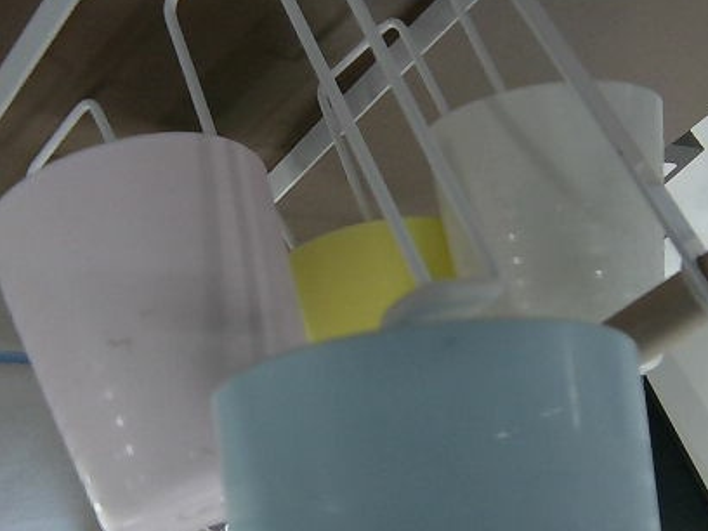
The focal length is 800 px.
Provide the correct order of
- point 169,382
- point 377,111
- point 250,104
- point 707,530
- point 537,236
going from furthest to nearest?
point 707,530 > point 377,111 > point 250,104 > point 537,236 > point 169,382

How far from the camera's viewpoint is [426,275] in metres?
0.174

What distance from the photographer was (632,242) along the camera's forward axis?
225 mm

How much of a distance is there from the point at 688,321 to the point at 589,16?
22.8 cm

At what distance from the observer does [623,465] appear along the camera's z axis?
112 millimetres

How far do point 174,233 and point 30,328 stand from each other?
42 millimetres

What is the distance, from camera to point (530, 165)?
0.223 metres

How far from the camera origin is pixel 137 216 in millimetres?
185

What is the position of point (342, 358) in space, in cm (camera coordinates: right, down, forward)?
(-0.1, 1.2, 10.5)

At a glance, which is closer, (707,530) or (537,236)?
(537,236)

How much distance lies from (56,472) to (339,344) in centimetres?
50.6

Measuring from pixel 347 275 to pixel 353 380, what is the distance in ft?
0.527

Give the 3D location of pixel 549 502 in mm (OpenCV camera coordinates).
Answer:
(25, 30, 102)

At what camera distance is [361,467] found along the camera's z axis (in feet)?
0.332

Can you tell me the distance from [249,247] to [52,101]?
13.1 cm

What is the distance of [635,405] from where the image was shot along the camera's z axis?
0.394 feet

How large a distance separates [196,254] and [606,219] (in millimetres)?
112

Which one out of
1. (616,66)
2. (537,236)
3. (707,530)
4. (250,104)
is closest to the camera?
(537,236)

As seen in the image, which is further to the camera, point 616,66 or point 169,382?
point 616,66

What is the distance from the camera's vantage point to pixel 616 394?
115 mm

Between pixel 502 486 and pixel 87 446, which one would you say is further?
pixel 87 446

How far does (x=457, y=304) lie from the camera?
0.152m

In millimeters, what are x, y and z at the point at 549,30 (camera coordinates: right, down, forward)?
(51, -61, 207)
